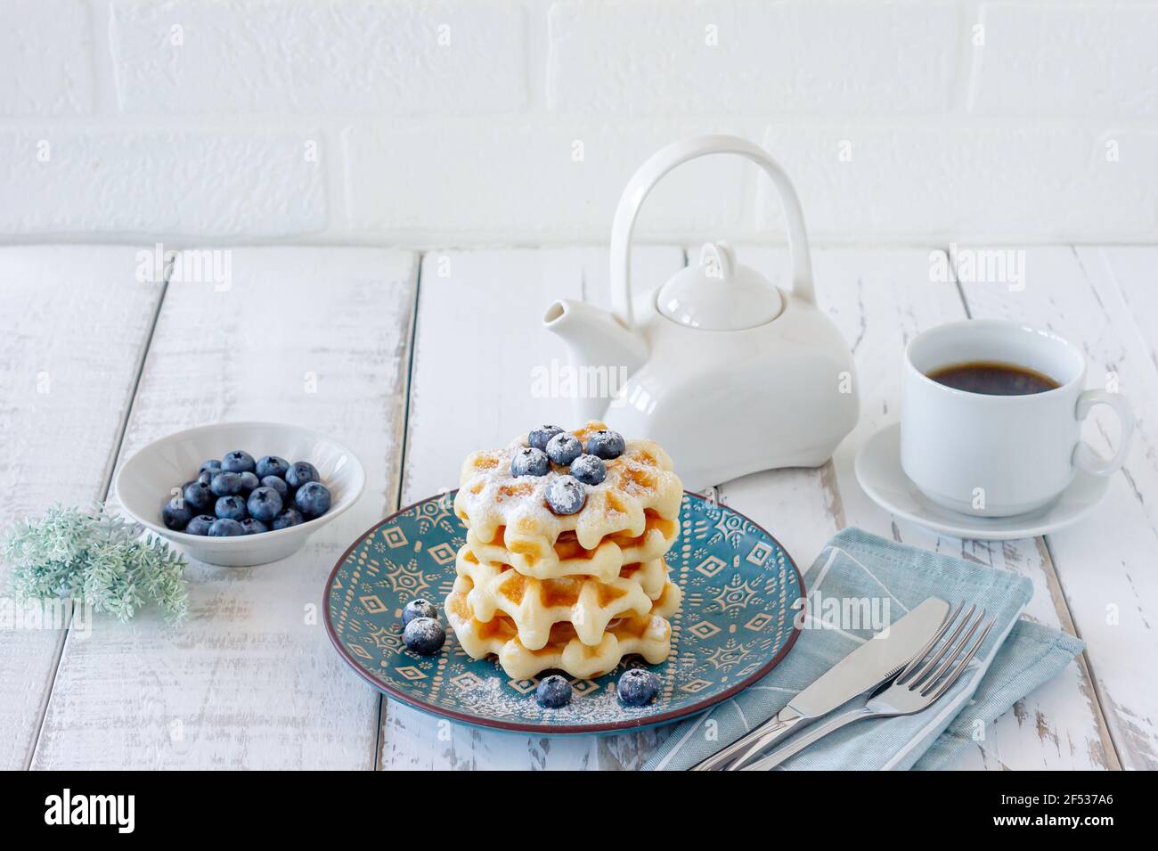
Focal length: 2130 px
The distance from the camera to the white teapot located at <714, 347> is 109.2 cm.
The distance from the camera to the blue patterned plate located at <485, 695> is 94.6 cm.
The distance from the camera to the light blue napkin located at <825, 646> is 97.3 cm.
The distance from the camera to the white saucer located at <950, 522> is 107.0 cm.
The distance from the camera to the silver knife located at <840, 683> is 94.1 cm.
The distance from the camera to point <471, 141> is 141.8 cm.
